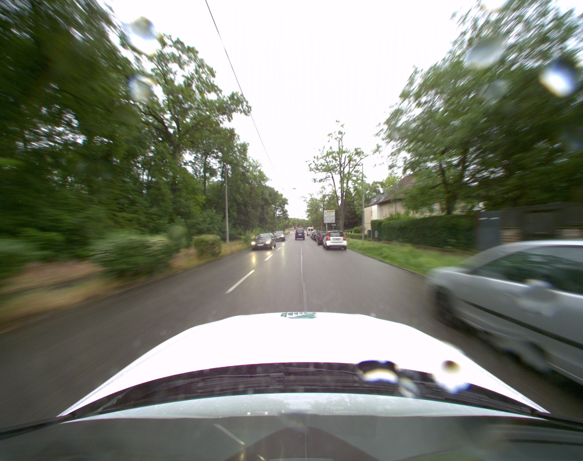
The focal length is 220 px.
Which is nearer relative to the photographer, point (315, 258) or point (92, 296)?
point (92, 296)

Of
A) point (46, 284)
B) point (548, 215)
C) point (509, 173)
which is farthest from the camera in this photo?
point (509, 173)

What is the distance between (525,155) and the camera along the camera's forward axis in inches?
327

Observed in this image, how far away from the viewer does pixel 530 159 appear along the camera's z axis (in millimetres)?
8044

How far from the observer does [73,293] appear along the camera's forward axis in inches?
216

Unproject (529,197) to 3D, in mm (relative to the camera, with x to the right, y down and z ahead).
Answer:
(10129, -1341, 9431)

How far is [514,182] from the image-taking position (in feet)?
27.9

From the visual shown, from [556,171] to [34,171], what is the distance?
23.5m

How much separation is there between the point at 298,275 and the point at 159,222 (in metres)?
17.8

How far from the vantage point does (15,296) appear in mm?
3840

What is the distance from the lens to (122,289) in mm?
6311

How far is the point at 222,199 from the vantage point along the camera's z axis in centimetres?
3613

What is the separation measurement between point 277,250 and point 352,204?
45.2 meters

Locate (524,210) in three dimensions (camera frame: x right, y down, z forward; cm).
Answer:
(860, -69, 818)

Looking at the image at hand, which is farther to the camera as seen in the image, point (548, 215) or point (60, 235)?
point (60, 235)

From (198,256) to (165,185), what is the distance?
517 inches

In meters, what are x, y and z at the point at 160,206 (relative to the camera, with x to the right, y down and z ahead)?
(-13.03, -2.16, 21.04)

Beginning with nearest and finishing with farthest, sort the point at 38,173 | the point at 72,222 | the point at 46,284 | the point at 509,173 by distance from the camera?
the point at 46,284
the point at 509,173
the point at 72,222
the point at 38,173

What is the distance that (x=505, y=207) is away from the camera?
961 cm

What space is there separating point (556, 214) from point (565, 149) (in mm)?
2787

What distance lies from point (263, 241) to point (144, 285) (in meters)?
12.2

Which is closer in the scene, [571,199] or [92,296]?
[92,296]

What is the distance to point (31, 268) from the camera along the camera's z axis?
4.11 m
